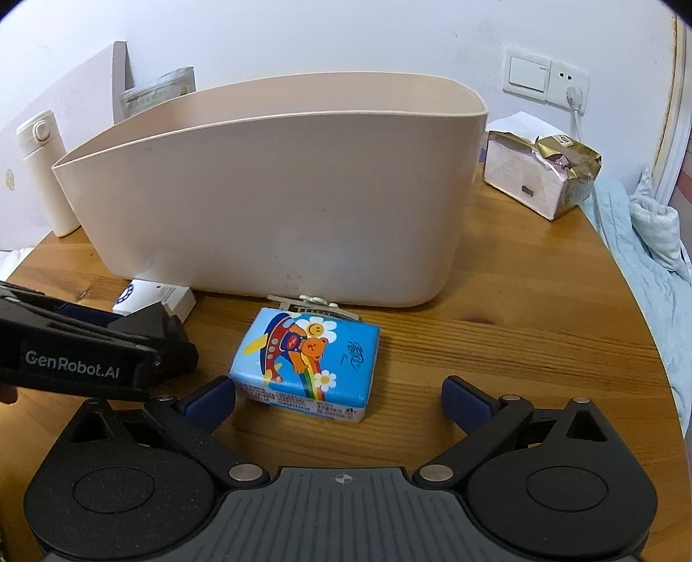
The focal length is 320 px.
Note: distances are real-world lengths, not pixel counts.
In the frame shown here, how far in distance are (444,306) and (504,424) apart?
12.6 centimetres

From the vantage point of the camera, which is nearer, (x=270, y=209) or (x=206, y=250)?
(x=270, y=209)

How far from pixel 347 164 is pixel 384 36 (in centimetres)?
49.9

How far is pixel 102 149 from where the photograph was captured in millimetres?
199

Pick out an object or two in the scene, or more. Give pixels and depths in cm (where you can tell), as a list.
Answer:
- white bottle [43,173]
- gold-wrapped tissue package [541,173]: 25.5 cm
- tissue pack [307,361]: 14.5 cm

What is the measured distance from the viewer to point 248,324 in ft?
0.63

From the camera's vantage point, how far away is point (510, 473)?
5.3 cm

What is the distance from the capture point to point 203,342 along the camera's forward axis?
0.18 meters

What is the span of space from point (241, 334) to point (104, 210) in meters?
0.12

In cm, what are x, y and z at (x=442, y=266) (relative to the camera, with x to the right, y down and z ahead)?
(5.2, -2.0, 16.6)

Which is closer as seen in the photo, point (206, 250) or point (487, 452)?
point (487, 452)

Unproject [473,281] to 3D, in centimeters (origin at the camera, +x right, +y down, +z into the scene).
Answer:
(8.9, -1.5, 21.1)

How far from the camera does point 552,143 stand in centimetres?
25.1

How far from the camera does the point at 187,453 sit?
0.06 m

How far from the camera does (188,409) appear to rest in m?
0.09

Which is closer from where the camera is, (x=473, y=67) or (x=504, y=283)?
(x=504, y=283)

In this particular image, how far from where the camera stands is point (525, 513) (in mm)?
41

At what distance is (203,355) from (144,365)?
7.4cm
